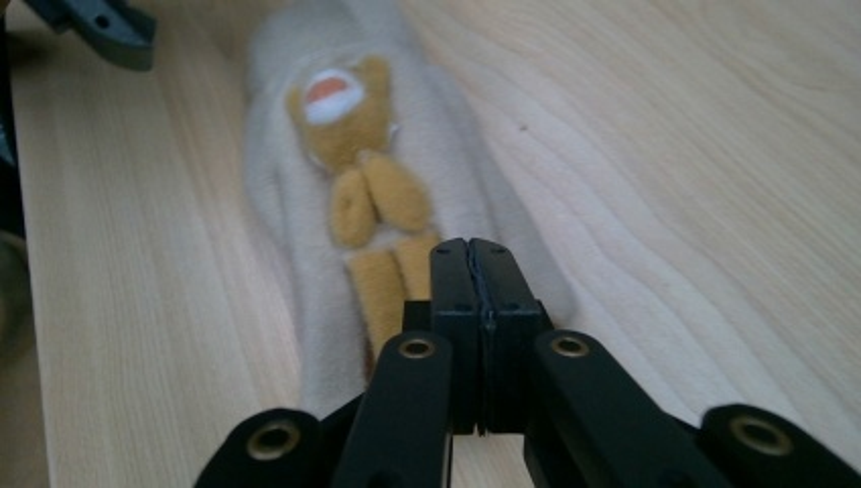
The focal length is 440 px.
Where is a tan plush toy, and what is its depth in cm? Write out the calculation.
Pixel: (340, 106)
Edges: (329, 219), (424, 187)
Size in the image = √((424 − 329)² + (219 − 187)²) = 100 px
Real size ≈ 3.4 cm
Distance = focal length × real size ÷ size in the image = 440 × 3.4 ÷ 100 = 15.0 cm
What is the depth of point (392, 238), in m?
0.151
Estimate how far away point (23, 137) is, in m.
0.242
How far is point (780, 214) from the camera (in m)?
0.172
